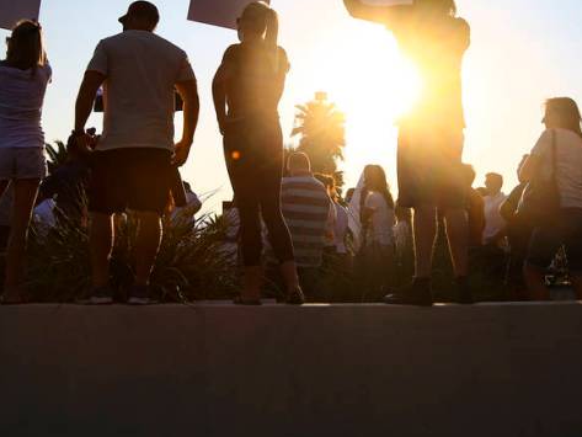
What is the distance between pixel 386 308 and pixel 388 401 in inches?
17.5

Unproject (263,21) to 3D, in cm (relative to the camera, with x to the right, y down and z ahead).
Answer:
(-16, -115, 555)

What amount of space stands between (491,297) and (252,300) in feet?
12.1

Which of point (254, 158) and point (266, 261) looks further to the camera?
point (266, 261)

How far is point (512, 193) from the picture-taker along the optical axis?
7.37m

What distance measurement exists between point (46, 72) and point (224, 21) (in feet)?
3.83

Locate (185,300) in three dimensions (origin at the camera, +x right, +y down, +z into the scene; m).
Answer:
(-0.73, 0.57, 6.72)

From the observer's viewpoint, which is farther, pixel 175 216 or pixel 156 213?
pixel 175 216

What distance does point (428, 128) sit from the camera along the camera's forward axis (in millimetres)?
5061

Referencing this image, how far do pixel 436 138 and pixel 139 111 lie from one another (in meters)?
1.65

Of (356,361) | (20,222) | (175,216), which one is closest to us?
(356,361)

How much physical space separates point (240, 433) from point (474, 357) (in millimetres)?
1184

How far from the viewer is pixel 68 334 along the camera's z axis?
4894 mm

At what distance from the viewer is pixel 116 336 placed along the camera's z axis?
485cm

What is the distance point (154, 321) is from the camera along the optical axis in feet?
15.8

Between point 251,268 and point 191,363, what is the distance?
727 millimetres

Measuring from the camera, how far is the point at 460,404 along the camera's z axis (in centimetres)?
459

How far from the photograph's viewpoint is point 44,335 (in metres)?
4.91

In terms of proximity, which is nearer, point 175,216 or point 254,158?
point 254,158

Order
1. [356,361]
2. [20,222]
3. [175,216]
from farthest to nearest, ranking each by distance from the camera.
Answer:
1. [175,216]
2. [20,222]
3. [356,361]

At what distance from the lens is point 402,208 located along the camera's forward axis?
5.21 m

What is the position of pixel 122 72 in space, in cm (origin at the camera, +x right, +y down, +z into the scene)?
(-94, -82, 537)

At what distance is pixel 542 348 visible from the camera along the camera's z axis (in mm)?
4587
